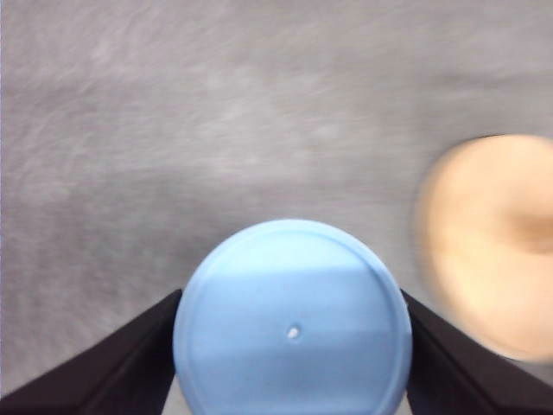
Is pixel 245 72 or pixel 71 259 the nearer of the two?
pixel 71 259

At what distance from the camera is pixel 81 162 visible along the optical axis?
219mm

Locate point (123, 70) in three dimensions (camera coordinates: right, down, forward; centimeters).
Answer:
(-10.0, -8.3, 23.9)

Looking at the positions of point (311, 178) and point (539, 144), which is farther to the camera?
point (539, 144)

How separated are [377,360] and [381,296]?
0.01 metres

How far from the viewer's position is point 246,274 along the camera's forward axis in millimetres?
93

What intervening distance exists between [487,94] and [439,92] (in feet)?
0.13

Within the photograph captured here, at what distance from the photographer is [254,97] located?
25.3cm

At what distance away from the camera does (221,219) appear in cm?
22.7

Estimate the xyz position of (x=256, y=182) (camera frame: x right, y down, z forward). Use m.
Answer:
(-0.019, -0.015, 0.238)

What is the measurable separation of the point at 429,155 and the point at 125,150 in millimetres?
195

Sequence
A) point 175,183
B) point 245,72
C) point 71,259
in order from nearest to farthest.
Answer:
point 71,259 → point 175,183 → point 245,72

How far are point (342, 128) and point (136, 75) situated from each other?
0.434 ft

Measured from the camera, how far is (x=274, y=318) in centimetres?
9.1

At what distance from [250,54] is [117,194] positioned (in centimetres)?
12.4

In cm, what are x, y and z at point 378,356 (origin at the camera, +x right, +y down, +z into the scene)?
(2.1, 3.5, 9.2)

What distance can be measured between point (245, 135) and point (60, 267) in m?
0.12

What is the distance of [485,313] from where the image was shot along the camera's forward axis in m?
0.23

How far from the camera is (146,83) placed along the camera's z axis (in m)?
0.24

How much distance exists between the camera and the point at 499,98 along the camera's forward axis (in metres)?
0.29

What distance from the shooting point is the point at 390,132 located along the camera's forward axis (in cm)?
26.7

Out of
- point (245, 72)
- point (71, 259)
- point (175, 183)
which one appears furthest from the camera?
point (245, 72)

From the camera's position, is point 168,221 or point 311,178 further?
point 311,178
